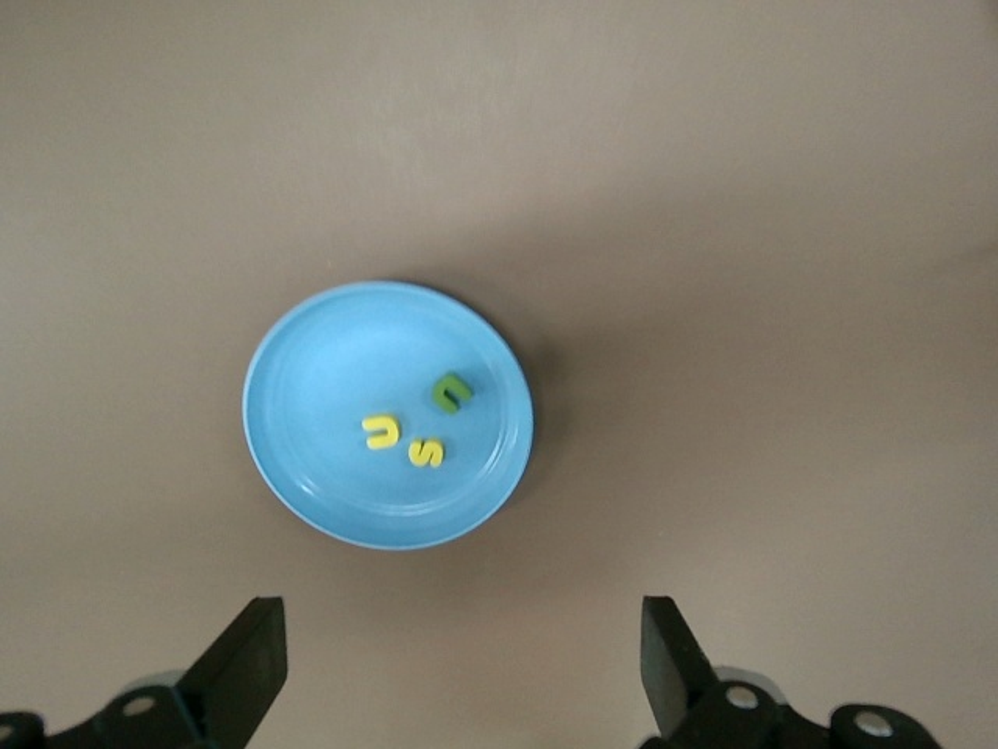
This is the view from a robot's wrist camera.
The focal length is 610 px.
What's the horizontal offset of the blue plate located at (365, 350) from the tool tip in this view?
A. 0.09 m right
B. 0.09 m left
B. 0.09 m left
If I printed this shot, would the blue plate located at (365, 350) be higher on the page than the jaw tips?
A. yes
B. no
A. yes
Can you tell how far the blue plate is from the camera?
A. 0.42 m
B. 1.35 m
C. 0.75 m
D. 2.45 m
A. 0.42 m
